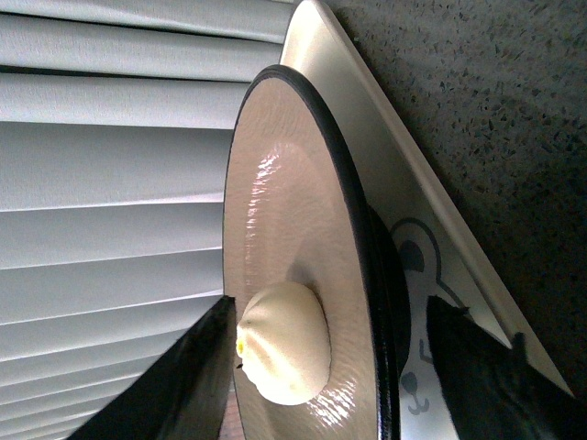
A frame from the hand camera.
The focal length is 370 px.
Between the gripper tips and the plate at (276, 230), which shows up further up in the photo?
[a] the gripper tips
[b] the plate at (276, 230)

b

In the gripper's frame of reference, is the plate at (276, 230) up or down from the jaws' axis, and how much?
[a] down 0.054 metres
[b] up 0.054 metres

a

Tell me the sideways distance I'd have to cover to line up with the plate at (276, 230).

Left 0.020 metres

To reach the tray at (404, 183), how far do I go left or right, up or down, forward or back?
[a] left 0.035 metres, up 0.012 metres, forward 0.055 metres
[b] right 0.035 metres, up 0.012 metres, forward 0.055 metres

b

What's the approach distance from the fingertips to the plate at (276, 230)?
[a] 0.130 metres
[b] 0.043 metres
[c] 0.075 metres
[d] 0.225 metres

a

